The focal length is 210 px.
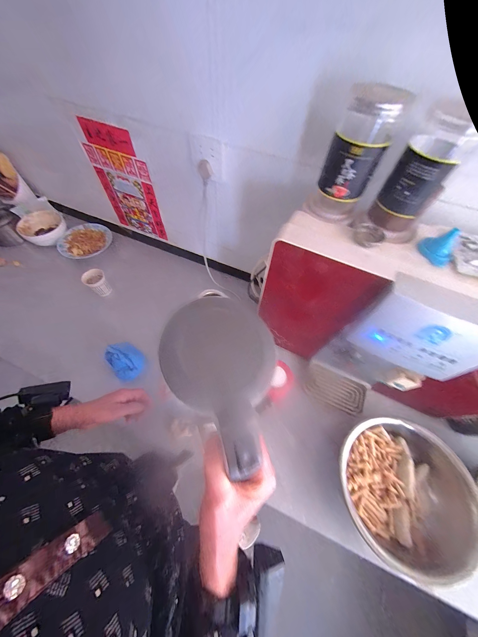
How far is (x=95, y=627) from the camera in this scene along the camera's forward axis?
6.09 inches

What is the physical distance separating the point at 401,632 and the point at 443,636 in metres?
0.181

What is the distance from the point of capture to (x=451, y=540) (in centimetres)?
42.4

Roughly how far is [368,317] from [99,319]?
927mm

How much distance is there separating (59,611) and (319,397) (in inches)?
23.08

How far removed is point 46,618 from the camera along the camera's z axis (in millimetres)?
143

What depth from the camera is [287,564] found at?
4.193 ft

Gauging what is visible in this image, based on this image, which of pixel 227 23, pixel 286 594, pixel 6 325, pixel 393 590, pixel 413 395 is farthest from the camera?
pixel 286 594

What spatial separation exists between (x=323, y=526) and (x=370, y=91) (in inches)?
31.48

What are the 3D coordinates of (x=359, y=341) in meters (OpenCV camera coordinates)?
(0.232, 0.045, 0.405)

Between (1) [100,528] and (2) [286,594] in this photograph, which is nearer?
(1) [100,528]

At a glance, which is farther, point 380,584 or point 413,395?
point 380,584

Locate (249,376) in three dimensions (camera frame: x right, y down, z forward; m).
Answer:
(0.011, 0.062, 0.224)

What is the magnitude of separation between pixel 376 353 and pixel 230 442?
0.349 metres

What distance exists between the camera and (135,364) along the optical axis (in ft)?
1.921

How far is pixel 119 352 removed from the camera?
59.2 cm

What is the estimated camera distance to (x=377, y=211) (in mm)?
379

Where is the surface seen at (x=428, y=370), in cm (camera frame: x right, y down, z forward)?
(33.9, 9.3, 37.6)

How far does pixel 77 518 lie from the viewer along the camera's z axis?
19.7cm

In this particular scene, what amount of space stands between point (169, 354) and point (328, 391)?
0.560 meters

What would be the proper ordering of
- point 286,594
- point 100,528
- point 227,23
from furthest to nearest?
point 286,594 → point 227,23 → point 100,528

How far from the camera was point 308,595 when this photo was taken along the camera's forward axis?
48.65 inches

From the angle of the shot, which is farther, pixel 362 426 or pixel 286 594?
pixel 286 594
